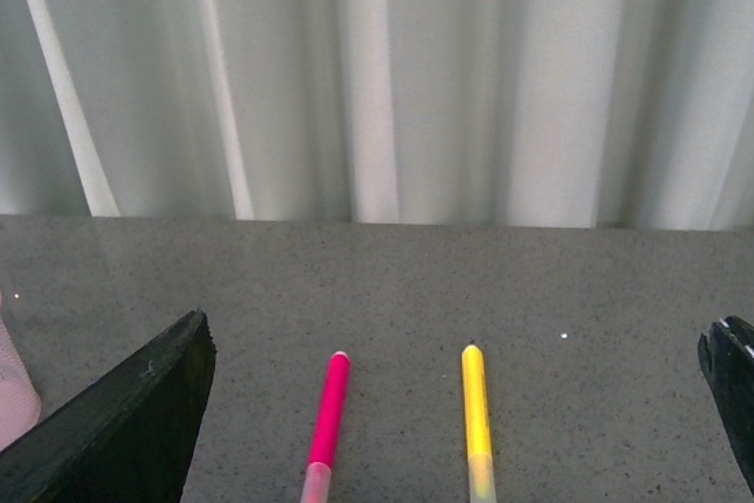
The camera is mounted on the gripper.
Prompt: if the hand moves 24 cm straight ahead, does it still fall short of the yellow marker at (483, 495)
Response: Nope.

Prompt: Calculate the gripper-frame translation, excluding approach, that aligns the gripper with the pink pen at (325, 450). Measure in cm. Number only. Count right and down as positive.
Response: (-5.9, +26.2)

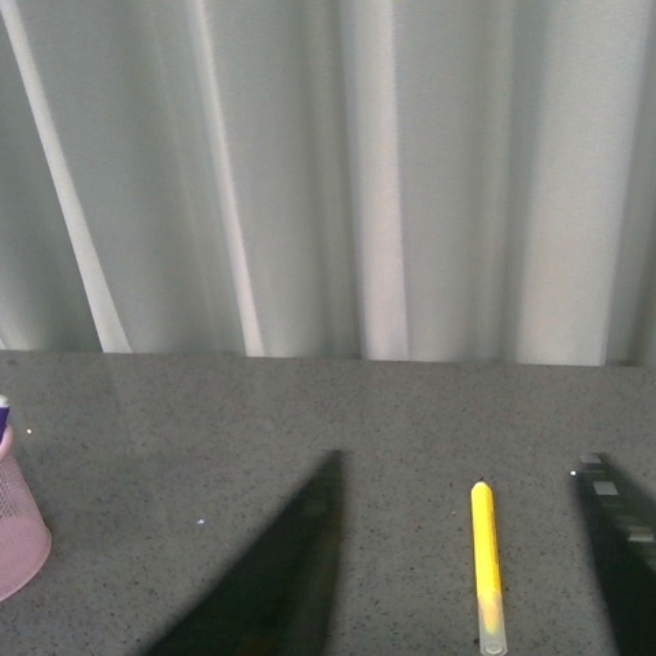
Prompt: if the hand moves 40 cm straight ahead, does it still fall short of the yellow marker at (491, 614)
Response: Nope.

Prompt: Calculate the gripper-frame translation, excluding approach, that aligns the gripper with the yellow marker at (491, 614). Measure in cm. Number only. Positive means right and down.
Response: (+4.3, +25.9)

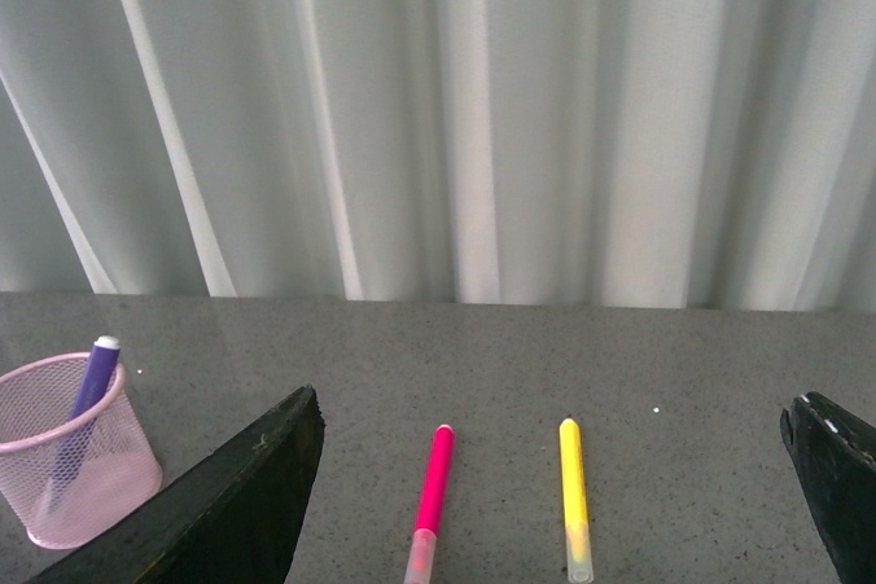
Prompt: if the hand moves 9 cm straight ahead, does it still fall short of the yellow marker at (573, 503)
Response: Yep.

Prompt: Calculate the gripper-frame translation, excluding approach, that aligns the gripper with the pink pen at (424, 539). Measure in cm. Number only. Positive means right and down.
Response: (-5.9, +26.1)

